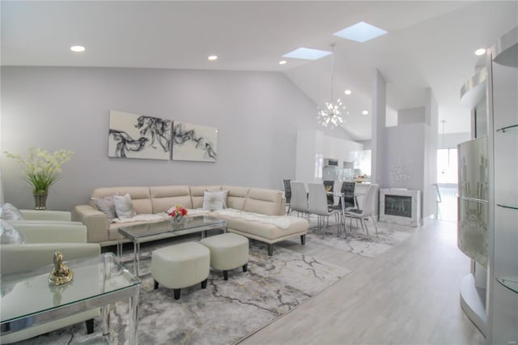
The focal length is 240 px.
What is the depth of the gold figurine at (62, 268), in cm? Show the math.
Edges: (59, 251), (59, 285)
Actual span ≈ 19.6 cm
Span in the image = 285 − 251 = 34 px
Distance from the camera = focal length × actual span / span in the image = 240 × 19.6 / 34 = 138.4 cm
